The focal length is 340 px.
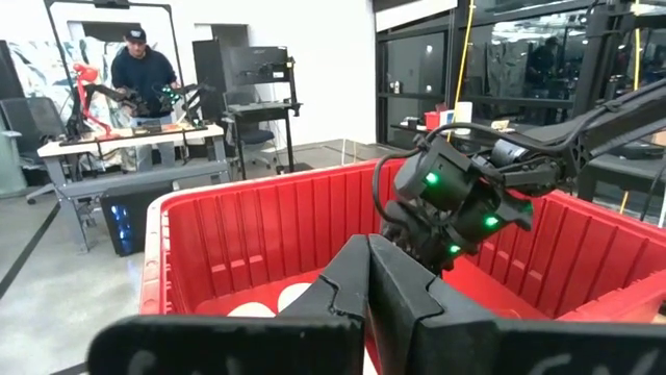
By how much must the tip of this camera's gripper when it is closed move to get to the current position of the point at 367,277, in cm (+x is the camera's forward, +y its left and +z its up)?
(-3.4, 0.3, -0.1)

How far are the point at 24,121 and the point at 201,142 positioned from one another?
2.72 m

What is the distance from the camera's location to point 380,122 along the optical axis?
5.70 m

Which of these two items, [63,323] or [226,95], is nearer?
[63,323]

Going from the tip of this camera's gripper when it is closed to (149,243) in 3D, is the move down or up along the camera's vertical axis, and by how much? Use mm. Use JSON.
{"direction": "down", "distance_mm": 45}

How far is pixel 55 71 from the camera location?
4.15 metres

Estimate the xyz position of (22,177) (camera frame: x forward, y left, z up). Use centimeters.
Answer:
(418.3, 393.9, 16.3)

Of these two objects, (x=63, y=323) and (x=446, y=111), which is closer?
(x=63, y=323)

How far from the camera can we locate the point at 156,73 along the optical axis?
3090 mm

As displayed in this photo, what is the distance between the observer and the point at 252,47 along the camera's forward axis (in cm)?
311.5

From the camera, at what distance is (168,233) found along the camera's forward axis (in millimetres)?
413

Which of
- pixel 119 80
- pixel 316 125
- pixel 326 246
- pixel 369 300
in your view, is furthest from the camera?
pixel 316 125

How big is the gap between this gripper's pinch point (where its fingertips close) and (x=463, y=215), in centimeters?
31.3

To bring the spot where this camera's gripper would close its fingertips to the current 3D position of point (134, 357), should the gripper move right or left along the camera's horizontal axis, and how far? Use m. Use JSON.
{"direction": "left", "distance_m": 0.031}

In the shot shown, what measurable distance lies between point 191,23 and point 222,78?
2.775 ft

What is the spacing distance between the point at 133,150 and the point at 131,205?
69.8cm

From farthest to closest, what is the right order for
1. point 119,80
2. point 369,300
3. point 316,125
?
point 316,125 > point 119,80 > point 369,300

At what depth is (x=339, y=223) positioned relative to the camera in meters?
0.66

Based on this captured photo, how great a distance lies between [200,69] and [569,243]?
3.82 metres

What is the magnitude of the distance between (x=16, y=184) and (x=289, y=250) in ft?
17.29

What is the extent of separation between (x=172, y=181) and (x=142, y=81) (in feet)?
3.17

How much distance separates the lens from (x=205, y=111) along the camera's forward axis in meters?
3.47

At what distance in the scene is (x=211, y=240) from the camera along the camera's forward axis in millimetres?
559

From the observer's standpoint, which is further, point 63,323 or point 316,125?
point 316,125

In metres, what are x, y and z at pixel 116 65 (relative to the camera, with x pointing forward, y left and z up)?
(2.913, 1.922, 1.097)

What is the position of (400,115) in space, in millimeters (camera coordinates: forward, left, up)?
(5365, -1027, 1202)

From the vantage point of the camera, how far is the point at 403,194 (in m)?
0.40
